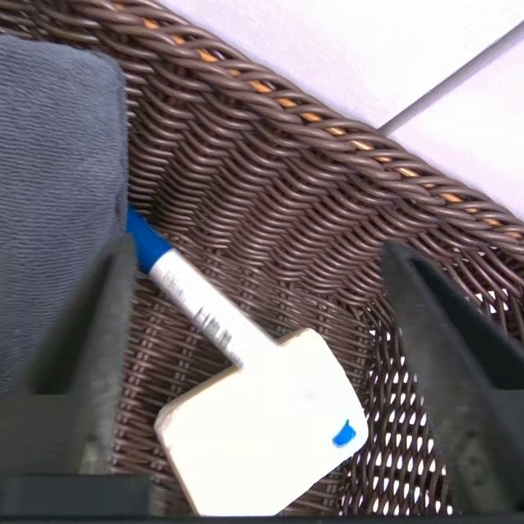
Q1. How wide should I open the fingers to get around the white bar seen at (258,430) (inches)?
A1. Around 3.5 inches across.

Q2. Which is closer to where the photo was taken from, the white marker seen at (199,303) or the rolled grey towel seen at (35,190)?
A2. Pretty sure it's the rolled grey towel.

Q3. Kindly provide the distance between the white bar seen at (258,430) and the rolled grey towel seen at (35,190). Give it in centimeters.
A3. Approximately 13.5 centimeters.

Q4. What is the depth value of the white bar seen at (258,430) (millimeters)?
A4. 206 millimeters.

